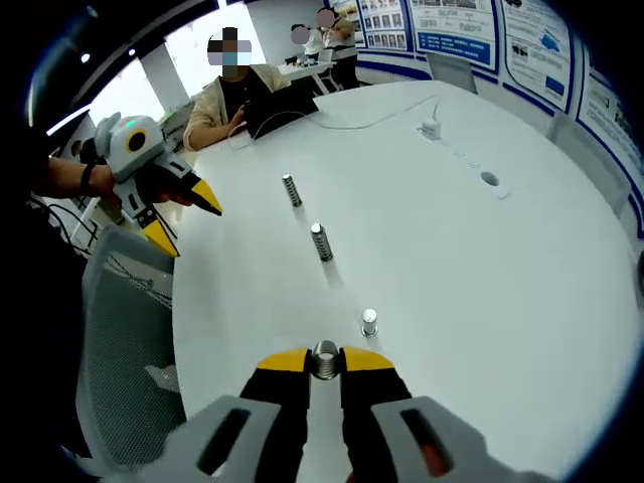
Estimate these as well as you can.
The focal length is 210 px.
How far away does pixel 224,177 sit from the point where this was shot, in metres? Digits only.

0.445

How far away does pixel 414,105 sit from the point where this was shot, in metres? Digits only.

0.507

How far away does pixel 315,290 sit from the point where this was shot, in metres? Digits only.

0.245

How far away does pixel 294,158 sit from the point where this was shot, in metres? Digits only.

0.419

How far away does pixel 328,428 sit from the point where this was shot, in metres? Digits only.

0.155

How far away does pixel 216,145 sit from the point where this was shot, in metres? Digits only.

0.611

